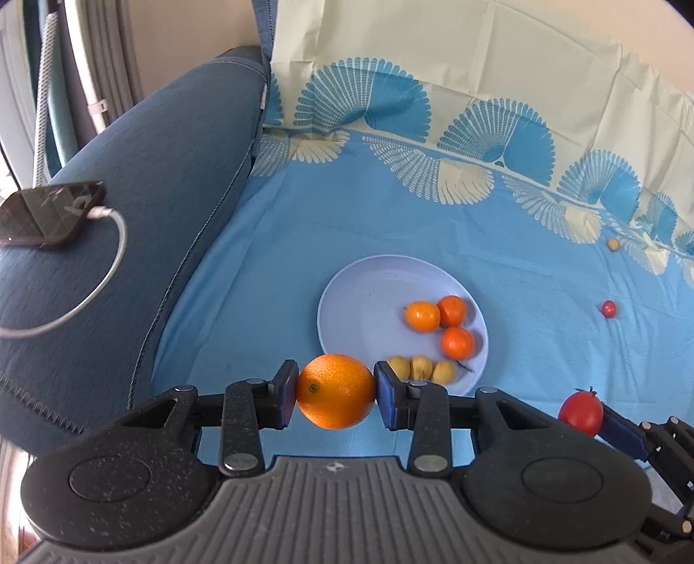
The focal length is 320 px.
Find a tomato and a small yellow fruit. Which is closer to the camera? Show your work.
Tomato: pixel (451, 308), depth ≈ 35.4 cm
Small yellow fruit: pixel (401, 361), depth ≈ 31.6 cm
Comparison: 31.6 < 35.4
Closer to the camera: small yellow fruit
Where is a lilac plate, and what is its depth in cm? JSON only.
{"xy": [365, 300], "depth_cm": 37.4}
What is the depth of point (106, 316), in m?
0.217
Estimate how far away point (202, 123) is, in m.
0.367
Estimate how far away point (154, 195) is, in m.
0.282
